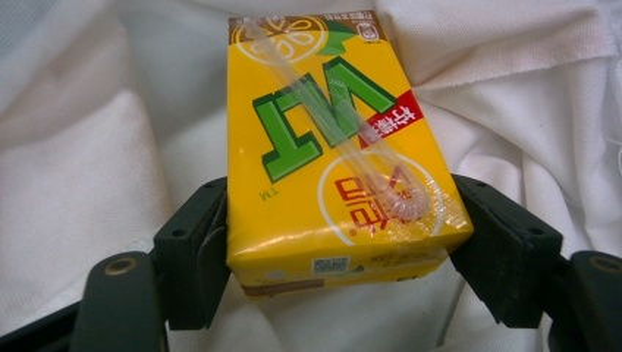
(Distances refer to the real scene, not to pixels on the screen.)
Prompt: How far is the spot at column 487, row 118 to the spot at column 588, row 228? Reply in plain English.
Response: Just about 6.0cm.

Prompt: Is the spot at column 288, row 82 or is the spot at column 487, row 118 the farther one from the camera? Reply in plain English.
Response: My answer is the spot at column 487, row 118.

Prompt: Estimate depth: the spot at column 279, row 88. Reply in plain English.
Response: I'd say 9.5cm.

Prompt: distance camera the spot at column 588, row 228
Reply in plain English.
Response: Somewhere near 12.9cm.

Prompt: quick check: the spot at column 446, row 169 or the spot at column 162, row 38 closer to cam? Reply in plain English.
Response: That would be the spot at column 446, row 169.

